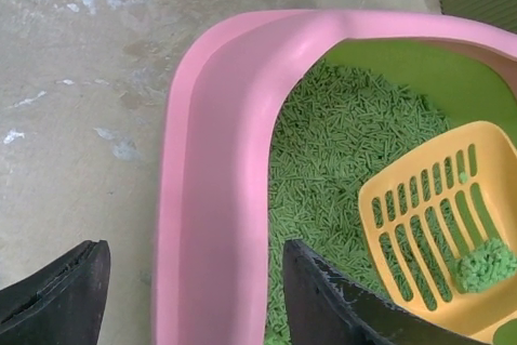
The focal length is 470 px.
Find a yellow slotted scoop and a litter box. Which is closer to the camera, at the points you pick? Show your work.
Yellow slotted scoop: at (452, 197), depth ≈ 26.4 cm
Litter box: at (516, 81), depth ≈ 32.0 cm
Depths: 26.4 < 32.0
Answer: yellow slotted scoop
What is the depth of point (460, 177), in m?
0.266
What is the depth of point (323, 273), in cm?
10.8
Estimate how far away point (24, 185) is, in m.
0.304
